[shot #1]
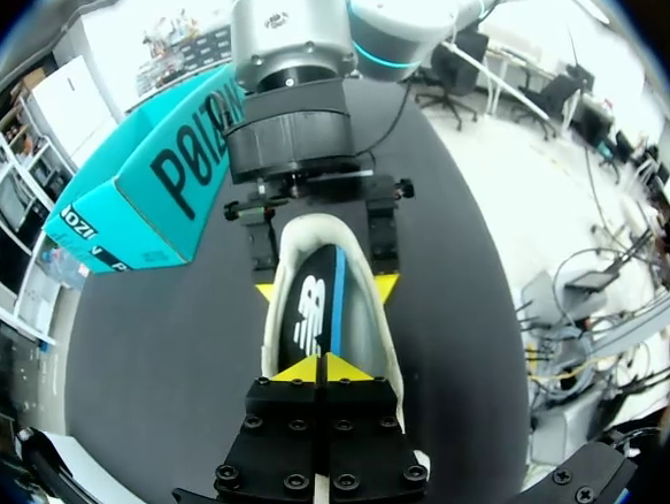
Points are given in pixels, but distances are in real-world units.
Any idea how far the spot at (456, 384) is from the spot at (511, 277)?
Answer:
approx. 115.5 cm
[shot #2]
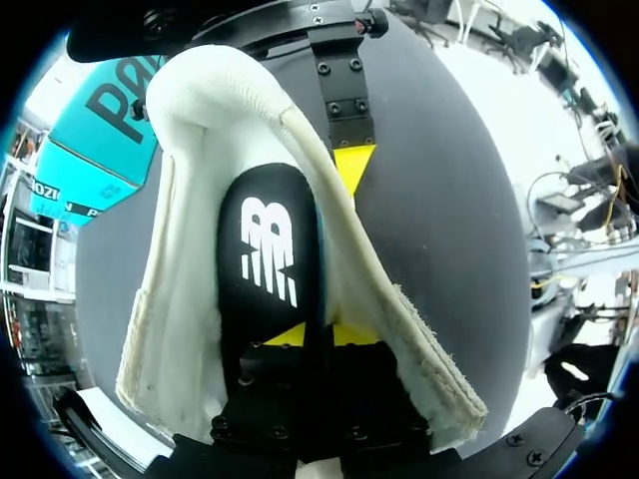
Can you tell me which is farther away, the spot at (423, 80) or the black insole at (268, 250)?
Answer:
the spot at (423, 80)
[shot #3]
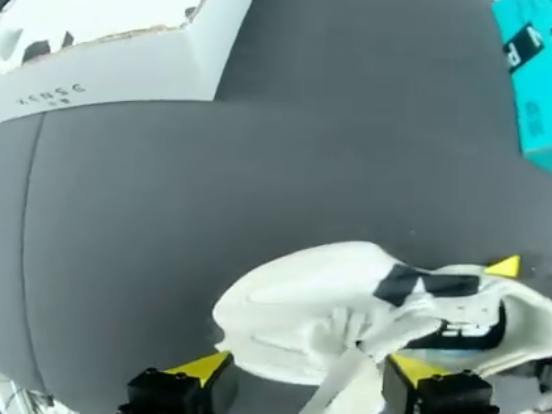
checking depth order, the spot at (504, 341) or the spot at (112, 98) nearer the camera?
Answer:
the spot at (504, 341)
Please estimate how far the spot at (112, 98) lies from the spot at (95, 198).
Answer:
approx. 10.0 cm
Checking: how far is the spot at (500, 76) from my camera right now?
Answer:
approx. 24.5 cm
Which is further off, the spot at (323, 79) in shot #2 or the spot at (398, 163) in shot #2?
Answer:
the spot at (398, 163) in shot #2
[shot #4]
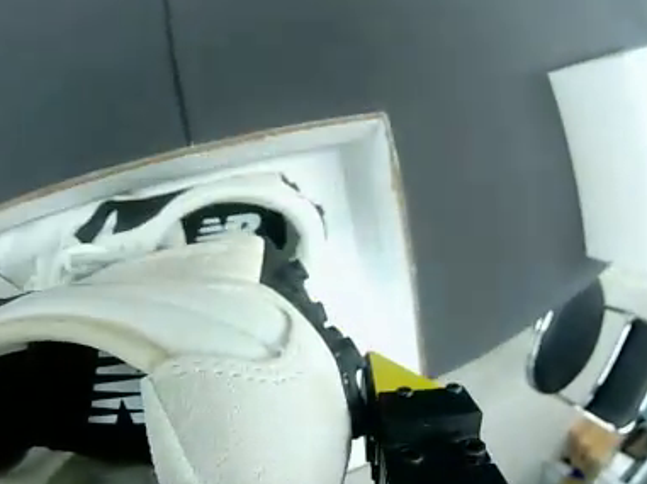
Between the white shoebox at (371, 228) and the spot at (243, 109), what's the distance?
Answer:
approx. 15.5 cm
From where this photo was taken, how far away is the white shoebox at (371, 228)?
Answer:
approx. 28.8 cm
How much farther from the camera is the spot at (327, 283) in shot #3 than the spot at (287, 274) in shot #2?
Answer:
6.1 cm
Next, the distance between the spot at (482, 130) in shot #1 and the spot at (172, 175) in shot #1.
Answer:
approx. 241.4 cm
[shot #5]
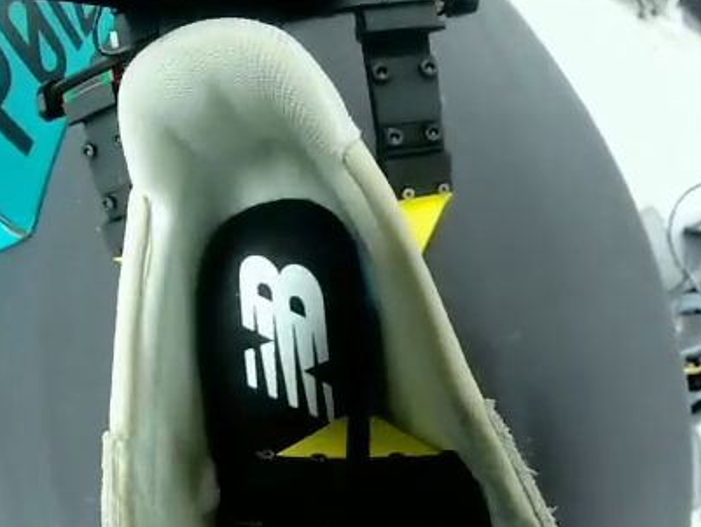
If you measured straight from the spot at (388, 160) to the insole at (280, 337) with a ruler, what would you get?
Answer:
approx. 6.4 cm
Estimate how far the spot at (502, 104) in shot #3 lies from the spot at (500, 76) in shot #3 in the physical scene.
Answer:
approx. 4.6 cm
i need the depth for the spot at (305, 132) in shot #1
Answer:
approx. 9.5 cm
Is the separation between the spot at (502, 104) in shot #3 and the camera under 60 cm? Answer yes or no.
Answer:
yes
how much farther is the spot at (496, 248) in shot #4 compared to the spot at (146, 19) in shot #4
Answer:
approx. 14.8 cm
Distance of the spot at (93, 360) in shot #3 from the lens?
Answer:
approx. 21.6 cm
